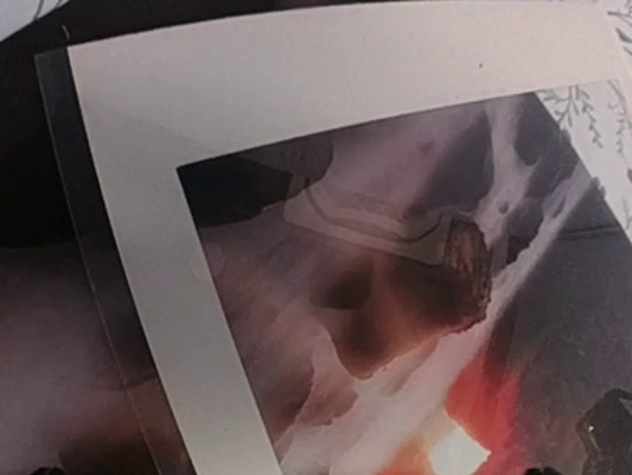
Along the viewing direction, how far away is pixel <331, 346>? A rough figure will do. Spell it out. Seventeen centimetres.
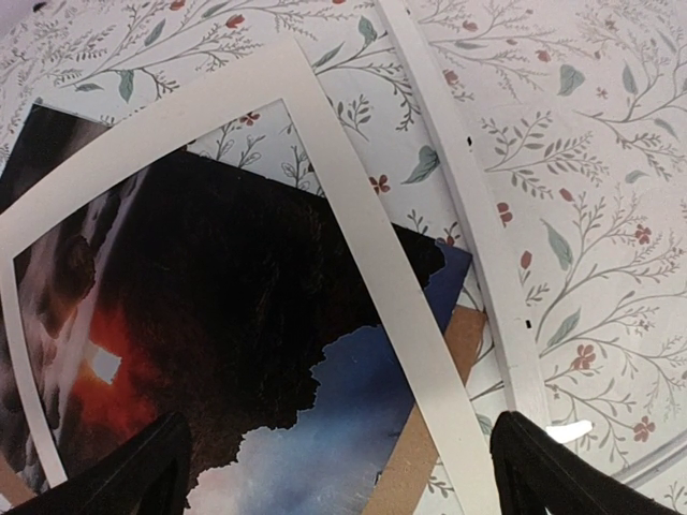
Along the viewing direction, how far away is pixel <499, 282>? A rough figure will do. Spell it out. Seventeen centimetres.
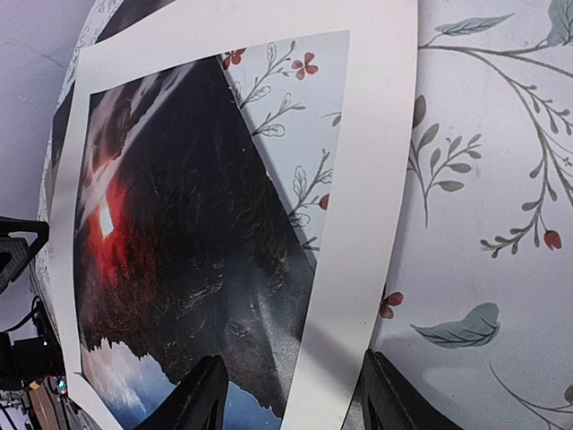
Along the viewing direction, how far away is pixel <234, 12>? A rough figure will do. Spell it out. Fourteen centimetres.
